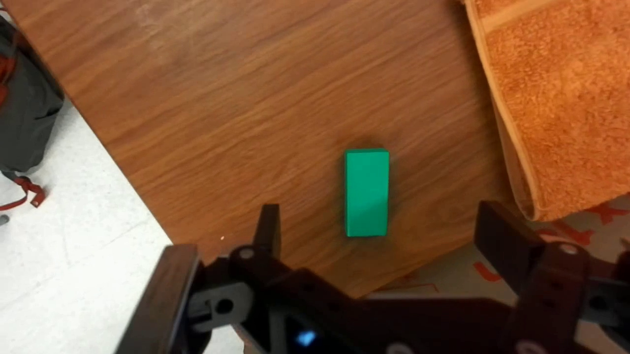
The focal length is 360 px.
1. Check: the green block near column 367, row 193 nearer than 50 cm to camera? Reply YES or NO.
YES
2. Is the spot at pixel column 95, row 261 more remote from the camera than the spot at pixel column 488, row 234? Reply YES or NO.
YES
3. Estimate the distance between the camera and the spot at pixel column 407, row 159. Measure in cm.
26.8 cm, roughly.
